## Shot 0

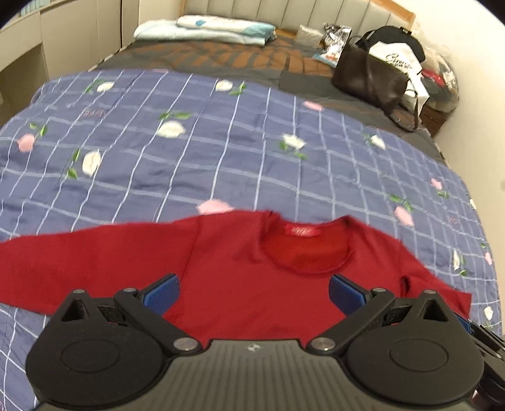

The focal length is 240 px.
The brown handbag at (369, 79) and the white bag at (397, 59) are 392 millimetres apart.
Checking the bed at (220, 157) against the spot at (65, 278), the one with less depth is the spot at (65, 278).
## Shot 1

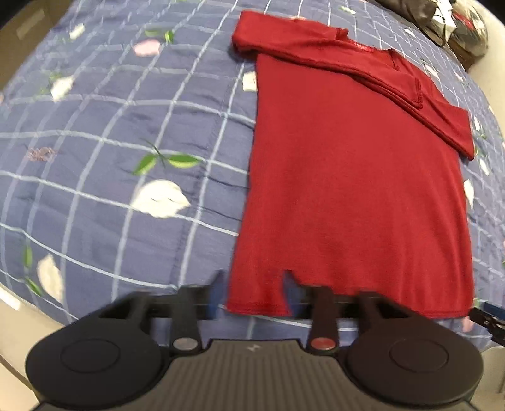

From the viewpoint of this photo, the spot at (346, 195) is 231 millimetres away.
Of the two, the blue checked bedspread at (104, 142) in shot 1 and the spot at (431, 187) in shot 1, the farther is the spot at (431, 187) in shot 1.
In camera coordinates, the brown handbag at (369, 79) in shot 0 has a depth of 691 millimetres.
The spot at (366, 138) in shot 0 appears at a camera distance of 529 millimetres.
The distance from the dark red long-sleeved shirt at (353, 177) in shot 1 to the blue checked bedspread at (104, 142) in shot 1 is 281 millimetres.
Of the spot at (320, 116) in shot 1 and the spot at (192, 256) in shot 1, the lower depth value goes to the spot at (192, 256) in shot 1.
